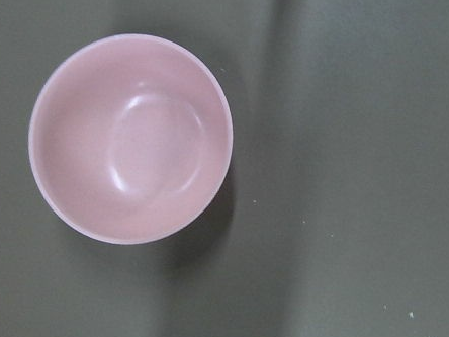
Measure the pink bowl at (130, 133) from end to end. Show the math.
Real size ~ 13.7 cm
Edge pixels: (130, 34), (130, 243)
Apparent size = 243 - 34 = 209 px
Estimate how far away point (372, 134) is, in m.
0.344
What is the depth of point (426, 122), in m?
0.341
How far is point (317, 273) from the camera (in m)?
0.338
